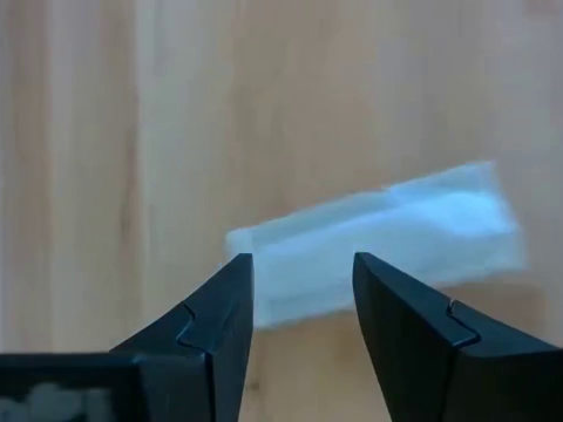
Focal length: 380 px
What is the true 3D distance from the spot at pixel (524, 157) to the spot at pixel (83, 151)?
Close to 0.162 m.
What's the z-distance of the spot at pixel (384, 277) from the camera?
0.089 m, roughly.
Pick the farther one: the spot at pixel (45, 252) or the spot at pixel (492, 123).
The spot at pixel (45, 252), I'd say.
